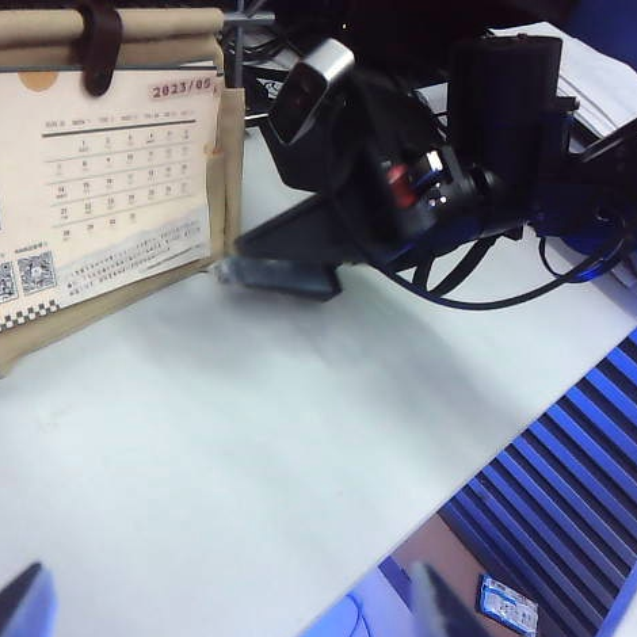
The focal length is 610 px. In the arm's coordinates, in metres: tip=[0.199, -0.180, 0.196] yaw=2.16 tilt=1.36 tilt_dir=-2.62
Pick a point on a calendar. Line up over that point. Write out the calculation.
Calendar: pixel (71, 190)
Where the gripper would land: below the image
Gap right in the image ≈ -0.075 m
Gap up in the image ≈ 0.220 m
Image right, in the arm's axes = (cos(yaw), sin(yaw)) = (cos(2.16), sin(2.16)) = (-0.556, 0.831)
Image up, in the arm's axes = (-sin(yaw), cos(yaw)) = (-0.831, -0.556)
Move = gap right · image right + gap up · image up = -0.075 · (-0.556, 0.831) + 0.220 · (-0.831, -0.556) = (-0.141, -0.185) m
New position = tip + move = (0.199, -0.180) + (-0.141, -0.185) = (0.058, -0.365) m
Length of the move = √((-0.141)² + (-0.185)²) = 0.233 m
Already lined up (within 0.02 m)? 0.233 ≥ 0.02, so no
